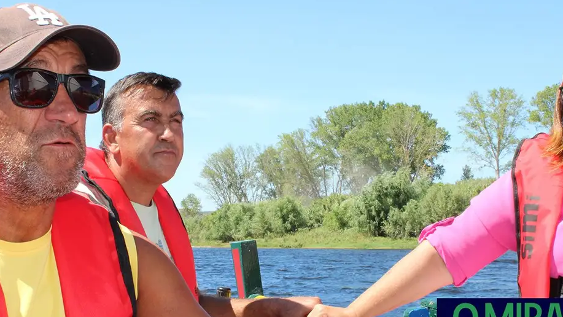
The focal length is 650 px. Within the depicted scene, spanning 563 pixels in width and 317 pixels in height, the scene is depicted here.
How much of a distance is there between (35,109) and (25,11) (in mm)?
301

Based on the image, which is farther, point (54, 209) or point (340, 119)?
point (340, 119)

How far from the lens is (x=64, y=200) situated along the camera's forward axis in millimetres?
2019

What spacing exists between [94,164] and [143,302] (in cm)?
122

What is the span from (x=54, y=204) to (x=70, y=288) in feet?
0.87

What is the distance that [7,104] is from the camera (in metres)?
1.82

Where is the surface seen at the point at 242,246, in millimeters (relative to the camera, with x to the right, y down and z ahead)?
(-263, 591, 4313)

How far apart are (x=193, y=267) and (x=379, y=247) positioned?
106ft

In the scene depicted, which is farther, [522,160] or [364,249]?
[364,249]

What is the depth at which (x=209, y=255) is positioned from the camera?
3643 cm

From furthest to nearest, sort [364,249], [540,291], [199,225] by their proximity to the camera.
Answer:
[199,225], [364,249], [540,291]

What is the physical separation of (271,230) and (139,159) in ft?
125

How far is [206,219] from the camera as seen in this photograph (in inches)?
1720

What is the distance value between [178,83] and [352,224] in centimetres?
3438

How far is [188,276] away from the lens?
3.11m

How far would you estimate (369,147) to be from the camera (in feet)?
154

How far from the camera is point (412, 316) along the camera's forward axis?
4237 mm

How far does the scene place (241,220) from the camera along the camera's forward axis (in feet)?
139

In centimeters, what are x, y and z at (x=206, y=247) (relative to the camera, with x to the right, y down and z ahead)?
(-502, 594, 4307)

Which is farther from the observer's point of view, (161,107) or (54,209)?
(161,107)

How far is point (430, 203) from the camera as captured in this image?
33286 mm

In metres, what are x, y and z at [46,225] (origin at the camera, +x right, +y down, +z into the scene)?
(-0.70, 0.20, 1.92)

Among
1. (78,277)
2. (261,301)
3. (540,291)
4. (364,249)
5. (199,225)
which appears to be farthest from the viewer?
(199,225)
